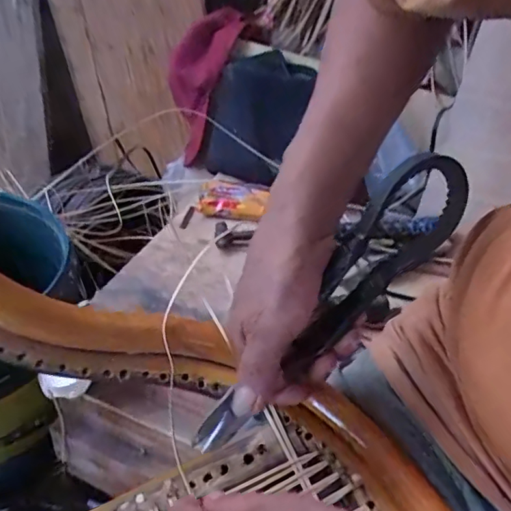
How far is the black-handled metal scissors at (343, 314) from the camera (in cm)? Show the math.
Edge pixels: (445, 155), (205, 453)
Physical size across the view ≈ 24.3 cm
Size in pixels = √((445 - 205)² + (453 - 155)²) = 383 px
Focal length ≈ 510 px
Distance = focal length × physical size / size in pixels = 510 × 24.3 / 383 = 32.4 cm
